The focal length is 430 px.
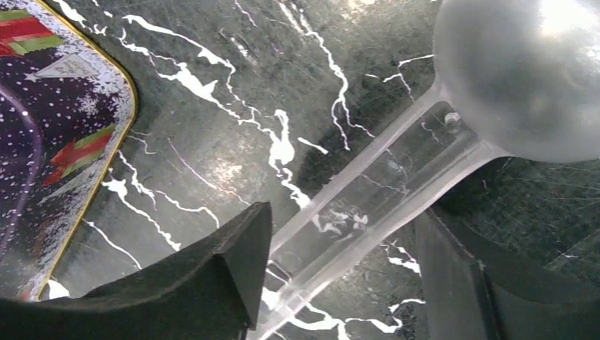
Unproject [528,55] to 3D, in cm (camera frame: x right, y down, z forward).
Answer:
(4.8, -2.4, 8.5)

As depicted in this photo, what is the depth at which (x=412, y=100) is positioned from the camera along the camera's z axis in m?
0.135

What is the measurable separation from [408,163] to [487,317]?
0.257 feet

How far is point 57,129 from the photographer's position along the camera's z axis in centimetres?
14.0

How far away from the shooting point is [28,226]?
0.169m

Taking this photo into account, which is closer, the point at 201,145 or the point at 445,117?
the point at 445,117

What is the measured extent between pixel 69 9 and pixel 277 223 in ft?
0.360

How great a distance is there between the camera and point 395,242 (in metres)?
0.159

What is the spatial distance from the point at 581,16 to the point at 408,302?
0.123 m

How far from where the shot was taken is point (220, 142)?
0.548ft

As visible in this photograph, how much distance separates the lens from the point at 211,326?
0.285 feet

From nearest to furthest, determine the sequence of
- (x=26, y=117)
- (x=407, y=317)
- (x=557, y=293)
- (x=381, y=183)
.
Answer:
1. (x=557, y=293)
2. (x=26, y=117)
3. (x=381, y=183)
4. (x=407, y=317)

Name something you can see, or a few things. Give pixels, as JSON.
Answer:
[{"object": "clear plastic scoop", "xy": [575, 32]}]

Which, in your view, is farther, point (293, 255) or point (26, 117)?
point (293, 255)

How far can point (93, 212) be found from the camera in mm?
207

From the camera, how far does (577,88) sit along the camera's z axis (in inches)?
3.24

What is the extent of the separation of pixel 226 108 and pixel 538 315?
0.422ft

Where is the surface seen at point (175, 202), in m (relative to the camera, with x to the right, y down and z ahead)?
(-0.051, 0.013, 0.188)
